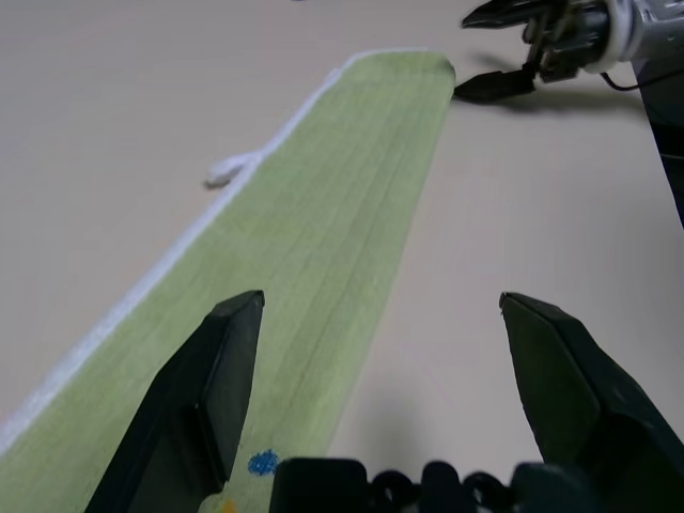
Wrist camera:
Input: I'd like the distance from the camera to the spot at pixel [95, 25]. In inches, please. Answer in a sentence.
Output: Its depth is about 17.6 inches.
Input: which is nearer, the spot at pixel [625, 157] or the spot at pixel [31, 339]
Answer in a sentence.
Output: The spot at pixel [31, 339] is nearer.
Input: Which object, the spot at pixel [146, 294] or the spot at pixel [409, 136], has more distance to the camera? Answer in a sentence.
Output: The spot at pixel [409, 136] is further away.
Input: Kindly provide the distance between the spot at pixel [146, 294] and the spot at pixel [91, 445]. In inches, please. Answer in a sentence.
Output: They're about 2.8 inches apart.
Input: How far into the scene is the spot at pixel [91, 445], counting from the camera in inches? Answer in a sentence.
Output: It's about 6.3 inches away.
Input: What is the depth value of the spot at pixel [172, 329] in inches? Tell me briefly.
Output: Close to 7.7 inches.
